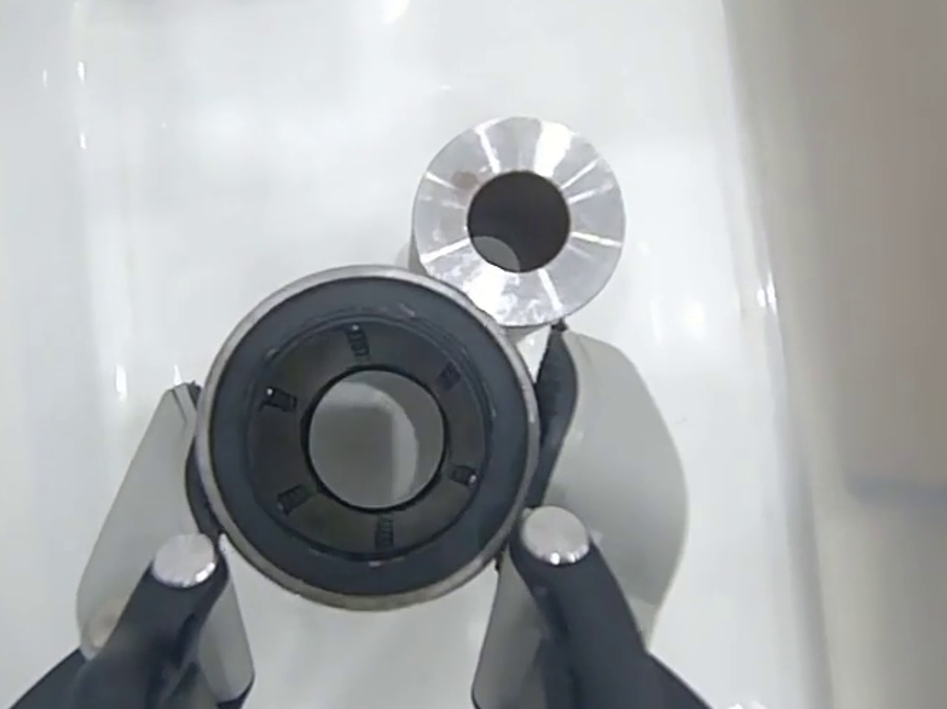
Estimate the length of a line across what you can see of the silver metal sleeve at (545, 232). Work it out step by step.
Real span ~ 3.8 cm
Opposite edges: (434, 159), (611, 276)
Apparent span = sqrt((611 - 434)**2 + (276 - 159)**2) = 212 px
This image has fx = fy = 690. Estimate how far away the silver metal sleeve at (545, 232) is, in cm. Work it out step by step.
Distance from the camera = focal length * real span / apparent span = 690 * 3.8 / 212 = 12.4 cm
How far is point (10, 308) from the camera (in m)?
0.166
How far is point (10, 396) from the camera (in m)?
0.165
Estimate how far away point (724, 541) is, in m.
0.168
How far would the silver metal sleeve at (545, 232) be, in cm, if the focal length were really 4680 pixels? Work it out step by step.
Distance from the camera = focal length * real span / apparent span = 4680 * 3.8 / 212 = 83.9 cm
